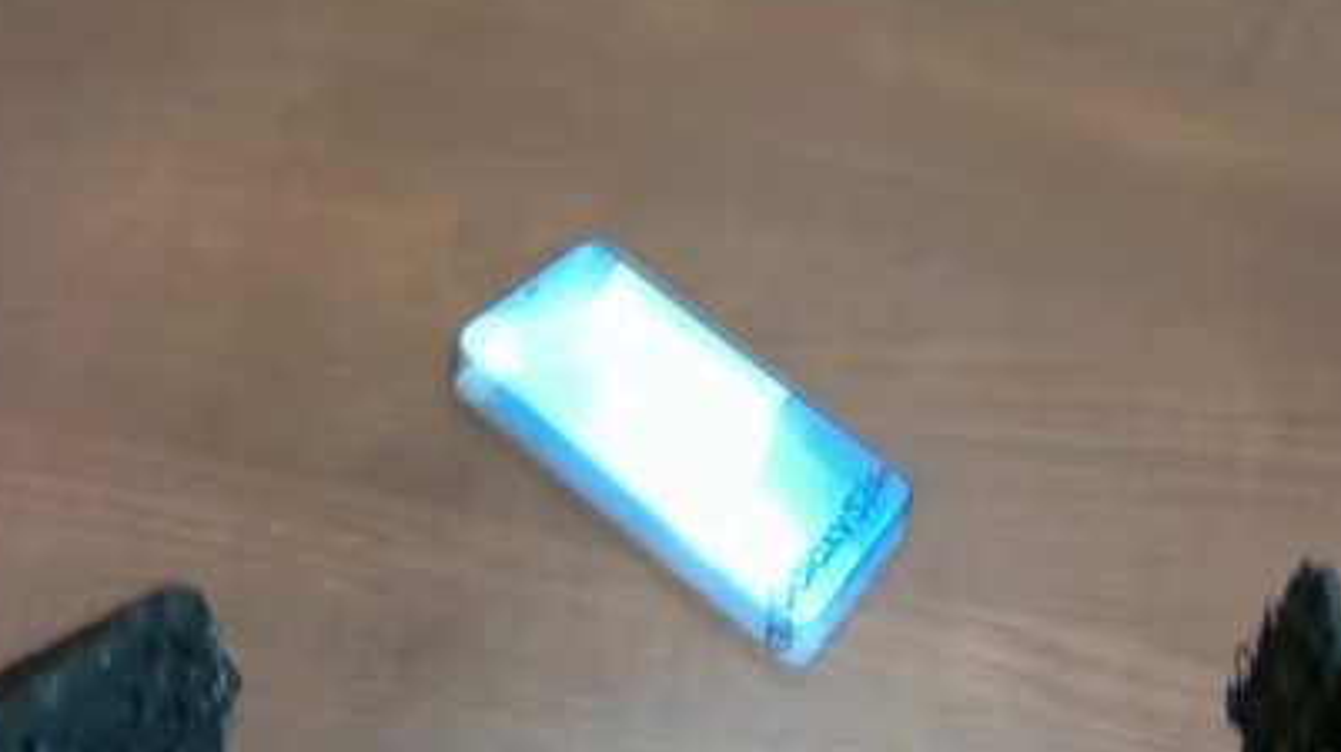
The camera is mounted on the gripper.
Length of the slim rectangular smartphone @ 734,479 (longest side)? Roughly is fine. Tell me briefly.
Somewhere around 159 millimetres.
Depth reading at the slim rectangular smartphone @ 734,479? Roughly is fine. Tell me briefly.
Approximately 364 millimetres.
